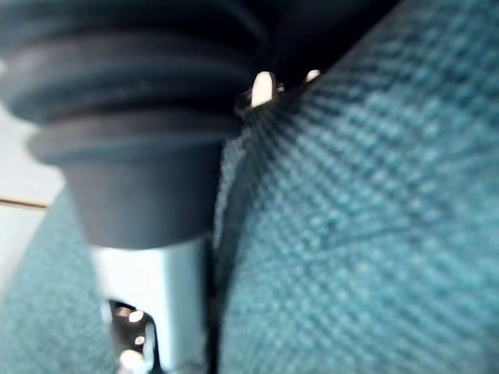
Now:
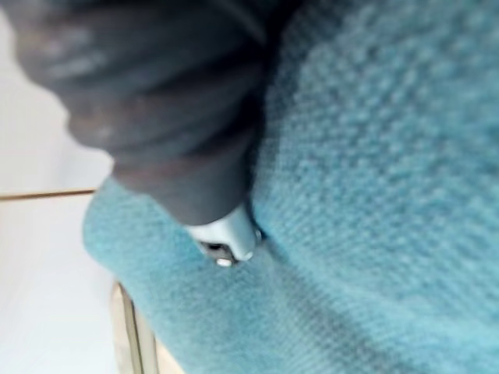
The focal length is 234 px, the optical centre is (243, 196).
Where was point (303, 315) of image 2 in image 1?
out of view
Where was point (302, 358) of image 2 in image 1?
out of view
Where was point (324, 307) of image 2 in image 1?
out of view
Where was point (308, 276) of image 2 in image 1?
out of view
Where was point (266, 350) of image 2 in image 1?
out of view
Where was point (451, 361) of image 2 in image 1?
out of view
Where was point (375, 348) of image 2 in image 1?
out of view
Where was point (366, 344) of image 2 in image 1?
out of view
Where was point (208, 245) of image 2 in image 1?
on the gripper
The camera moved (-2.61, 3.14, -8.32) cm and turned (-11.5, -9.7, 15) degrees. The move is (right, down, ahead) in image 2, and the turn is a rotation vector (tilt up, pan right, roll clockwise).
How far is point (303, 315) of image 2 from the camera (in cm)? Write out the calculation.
In image 1: out of view, so can't triangulate
Depth ≈ 9.8 cm
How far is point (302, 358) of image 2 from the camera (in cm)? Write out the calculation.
In image 1: out of view, so can't triangulate
Depth ≈ 10.2 cm
